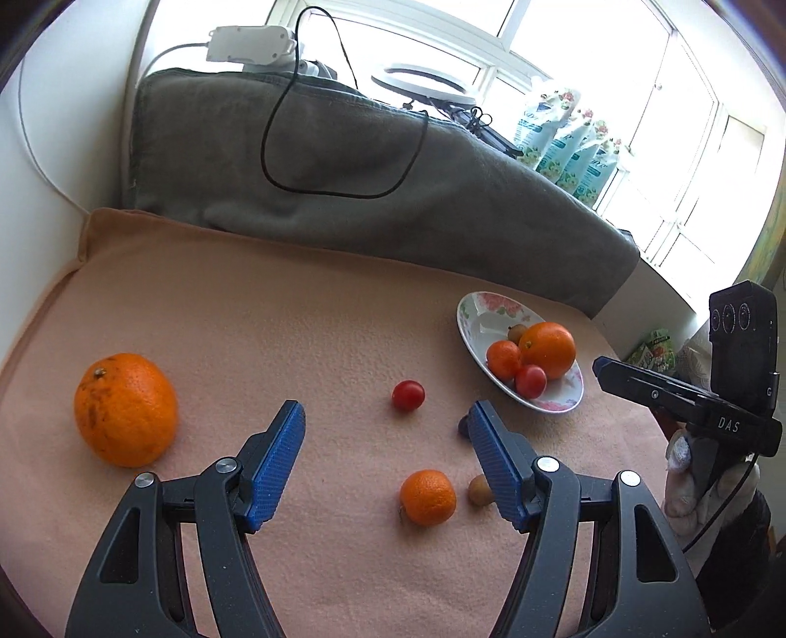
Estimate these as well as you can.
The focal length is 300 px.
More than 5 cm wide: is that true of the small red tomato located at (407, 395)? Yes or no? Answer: no
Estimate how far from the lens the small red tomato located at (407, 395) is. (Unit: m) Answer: 0.224 m
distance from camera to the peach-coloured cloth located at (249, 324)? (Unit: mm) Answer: 240 mm
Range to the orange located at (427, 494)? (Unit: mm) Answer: 153 mm
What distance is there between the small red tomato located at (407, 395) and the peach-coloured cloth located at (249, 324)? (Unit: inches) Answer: 5.7 in
